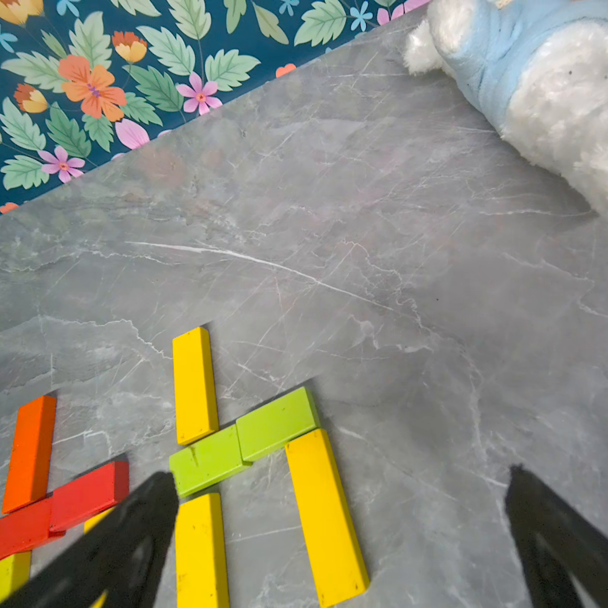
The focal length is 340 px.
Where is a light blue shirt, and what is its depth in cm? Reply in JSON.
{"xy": [510, 30], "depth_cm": 24.2}
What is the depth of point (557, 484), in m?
0.204
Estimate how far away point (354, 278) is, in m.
0.302
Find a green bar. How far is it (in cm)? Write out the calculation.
Position in the image: (284, 419)
Edge pixels: (240, 443), (314, 405)
Size in pixels = sqrt((314 - 240)^2 + (443 - 405)^2) = 83 px
True size: about 6.2 cm
Depth = focal length * true size / size in pixels = 340 * 6.2 / 83 = 25.4 cm
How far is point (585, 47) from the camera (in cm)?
20.7
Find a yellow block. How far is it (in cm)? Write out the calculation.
Position in the image: (338, 568)
Edge pixels: (301, 523), (349, 512)
Size in pixels = sqrt((349 - 301)^2 + (523 - 512)^2) = 49 px
True size: about 3.2 cm
Depth = focal length * true size / size in pixels = 340 * 3.2 / 49 = 22.2 cm
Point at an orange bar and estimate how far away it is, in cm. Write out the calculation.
Position in the image: (38, 414)
Edge pixels: (12, 452), (50, 458)
Size in pixels = sqrt((50 - 12)^2 + (458 - 452)^2) = 38 px
True size: about 3.7 cm
Depth = focal length * true size / size in pixels = 340 * 3.7 / 38 = 33.1 cm
